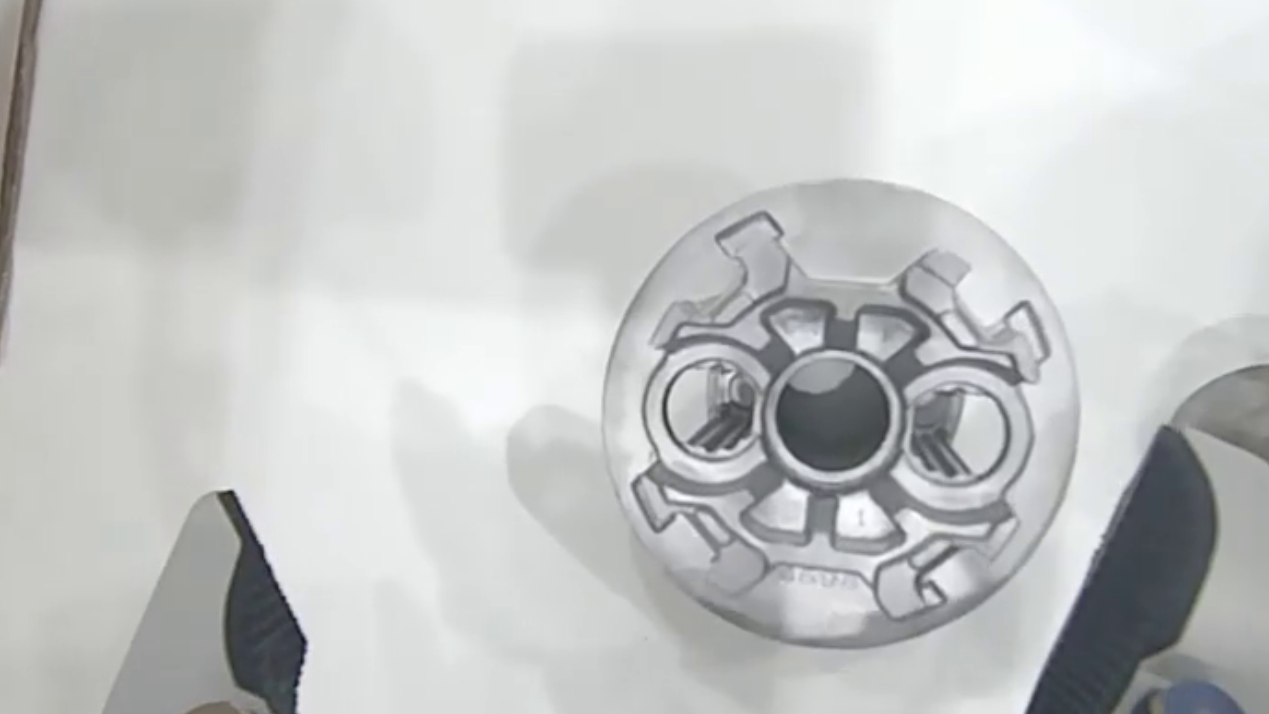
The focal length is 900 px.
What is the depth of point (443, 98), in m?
0.168
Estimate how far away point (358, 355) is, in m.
0.178
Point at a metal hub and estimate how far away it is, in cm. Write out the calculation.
Pixel: (836, 454)
Endpoints: (604, 413), (1076, 413)
Span in the image = 1076 − 604 = 472 px
Actual span ≈ 5.7 cm
Distance = focal length × actual span ÷ span in the image = 900 × 5.7 ÷ 472 = 10.9 cm
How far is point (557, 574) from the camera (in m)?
0.178
